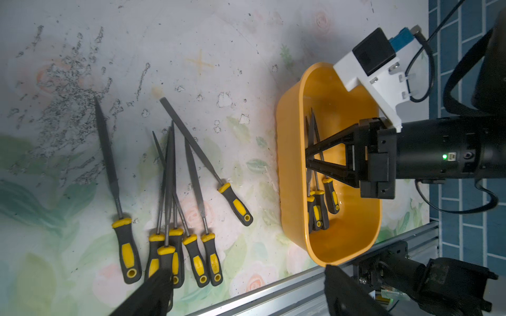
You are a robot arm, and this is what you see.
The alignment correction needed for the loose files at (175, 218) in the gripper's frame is 0.084 m to the left and 0.055 m down.
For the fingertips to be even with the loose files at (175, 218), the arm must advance 0.095 m.
